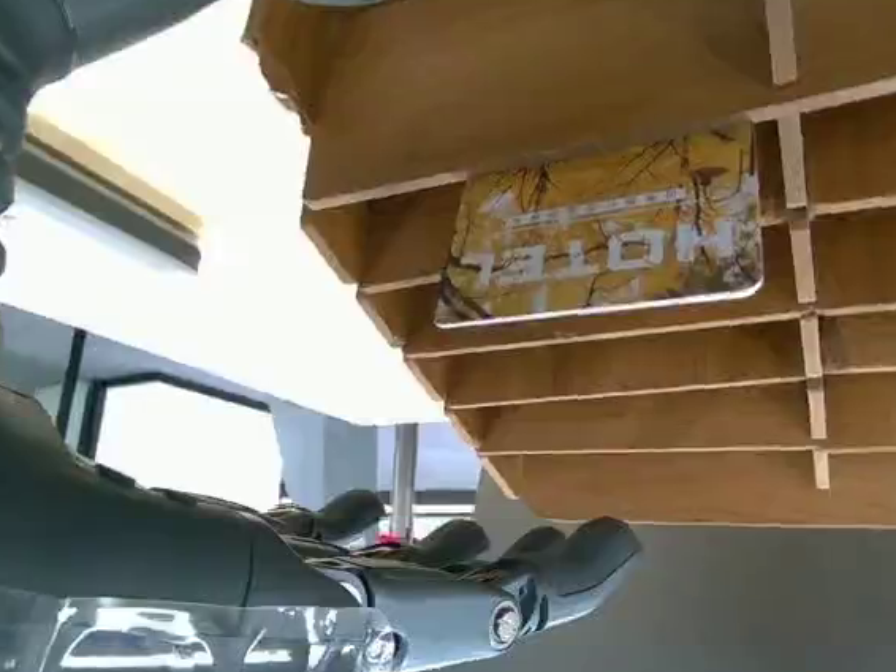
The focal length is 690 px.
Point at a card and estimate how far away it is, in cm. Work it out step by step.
Location: (610, 225)
Edges: (451, 241), (758, 207)
Size in the image = sqrt((758 - 451)^2 + (241 - 207)^2) = 309 px
Physical size ≈ 5.2 cm
Distance from the camera = focal length * physical size / size in the image = 690 * 5.2 / 309 = 11.6 cm
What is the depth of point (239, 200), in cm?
30.4
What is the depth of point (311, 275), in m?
0.382
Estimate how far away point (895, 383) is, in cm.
17.3
